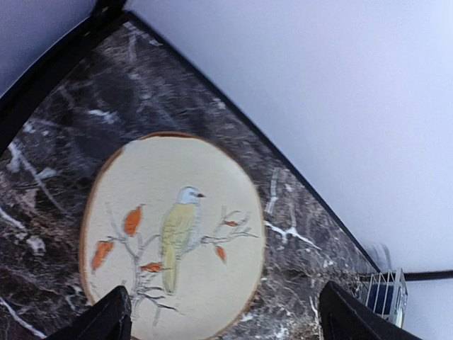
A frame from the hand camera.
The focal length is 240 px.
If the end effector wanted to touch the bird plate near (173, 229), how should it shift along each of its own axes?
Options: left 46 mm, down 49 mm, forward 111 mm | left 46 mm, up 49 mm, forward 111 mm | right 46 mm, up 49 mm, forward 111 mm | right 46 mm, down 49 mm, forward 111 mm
left 46 mm, down 49 mm, forward 111 mm

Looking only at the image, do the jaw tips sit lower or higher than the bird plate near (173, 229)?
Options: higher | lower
lower

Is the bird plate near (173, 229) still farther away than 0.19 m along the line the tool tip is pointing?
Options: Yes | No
No

